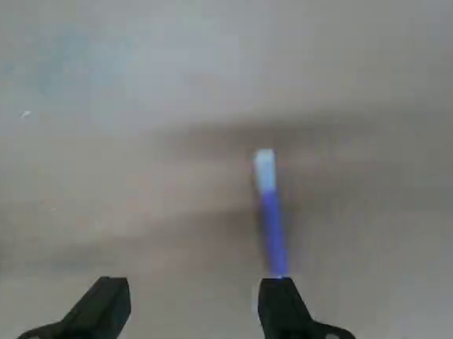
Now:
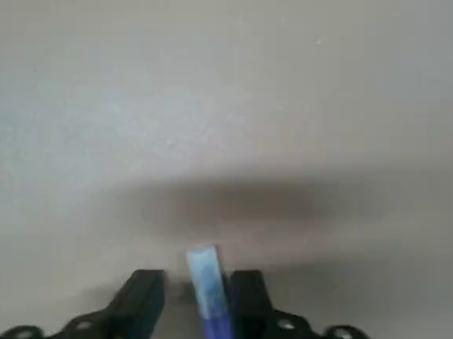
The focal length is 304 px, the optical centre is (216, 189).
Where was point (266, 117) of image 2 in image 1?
[311, 71]
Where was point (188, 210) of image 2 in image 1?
[256, 129]
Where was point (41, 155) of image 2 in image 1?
[166, 90]
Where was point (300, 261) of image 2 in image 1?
[322, 163]
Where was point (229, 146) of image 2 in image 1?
[285, 88]
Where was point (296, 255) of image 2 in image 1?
[320, 160]
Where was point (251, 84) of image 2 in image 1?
[303, 48]
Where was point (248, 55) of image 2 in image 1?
[303, 28]
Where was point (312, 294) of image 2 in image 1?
[327, 184]
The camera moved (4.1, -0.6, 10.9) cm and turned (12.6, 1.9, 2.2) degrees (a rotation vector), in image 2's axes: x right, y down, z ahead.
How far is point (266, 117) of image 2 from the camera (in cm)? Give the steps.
In image 1: (311, 71)
Lens distortion: small
Corrected for the turn = (311, 71) rotated by (-12.6, -1.9, -2.2) degrees = (292, 141)
Disparity in x = 292 − 266 = 26 px
Pixels from centre = 292 − 216 = 76 px
Depth = (focal length × move right − pixels from centre × move ahead) / disparity = (304 × 4.1 − 76 × 10.9) / 26 = (1246.4 − 828.4) / 26 = 418 / 26 = 16.1 cm
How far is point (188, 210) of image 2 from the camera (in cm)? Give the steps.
In image 1: (256, 129)
Lens distortion: small
Corrected for the turn = (256, 129) rotated by (-12.6, -1.9, -2.2) degrees = (244, 195)
Disparity in x = 244 − 188 = 56 px
Pixels from centre = 244 − 216 = 28 px
Depth = (focal length × move right − pixels from centre × move ahead) / disparity = (304 × 4.1 − 28 × 10.9) / 56 = (1246.4 − 305.2) / 56 = 941.2 / 56 = 16.8 cm
